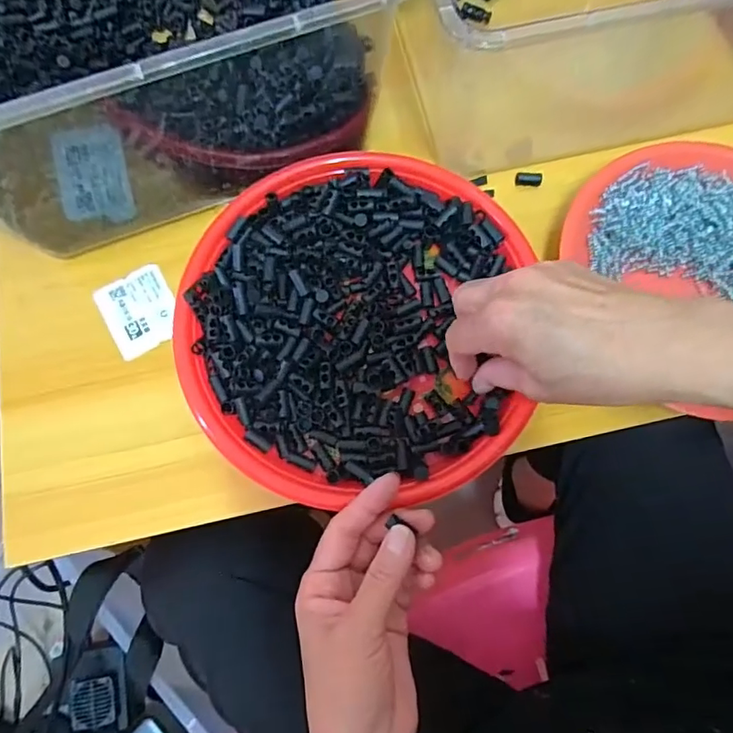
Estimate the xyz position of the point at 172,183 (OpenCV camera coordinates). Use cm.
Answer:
(-13.3, -12.5, 35.3)

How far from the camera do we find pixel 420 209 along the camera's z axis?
0.36m

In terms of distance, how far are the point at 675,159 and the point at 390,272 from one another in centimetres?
22.0

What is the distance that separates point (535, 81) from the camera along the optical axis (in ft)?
1.29

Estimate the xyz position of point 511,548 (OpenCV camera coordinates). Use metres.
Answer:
(0.145, 0.182, 0.518)

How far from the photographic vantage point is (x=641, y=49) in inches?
16.03

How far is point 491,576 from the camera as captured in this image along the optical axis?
51.2 centimetres

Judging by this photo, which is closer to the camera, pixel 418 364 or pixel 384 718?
pixel 384 718

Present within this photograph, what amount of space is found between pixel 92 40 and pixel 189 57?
22.2cm

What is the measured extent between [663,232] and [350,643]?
13.19 inches

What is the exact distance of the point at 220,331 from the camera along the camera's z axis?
0.34 m

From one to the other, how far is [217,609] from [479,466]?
0.21 meters

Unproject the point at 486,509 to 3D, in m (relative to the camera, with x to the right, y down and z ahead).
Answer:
(0.188, 0.224, 0.811)

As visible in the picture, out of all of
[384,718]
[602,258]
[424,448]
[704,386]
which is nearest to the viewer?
[704,386]

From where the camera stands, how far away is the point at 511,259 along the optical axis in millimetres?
355

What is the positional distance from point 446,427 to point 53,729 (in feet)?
1.57

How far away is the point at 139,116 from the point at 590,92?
341mm

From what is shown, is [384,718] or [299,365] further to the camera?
[299,365]

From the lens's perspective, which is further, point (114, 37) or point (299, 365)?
point (114, 37)

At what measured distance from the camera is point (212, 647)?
1.184ft

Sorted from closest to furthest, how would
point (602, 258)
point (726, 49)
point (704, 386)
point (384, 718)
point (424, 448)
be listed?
point (704, 386)
point (384, 718)
point (424, 448)
point (602, 258)
point (726, 49)

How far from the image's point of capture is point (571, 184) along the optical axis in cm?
38.6

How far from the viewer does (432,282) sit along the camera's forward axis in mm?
362
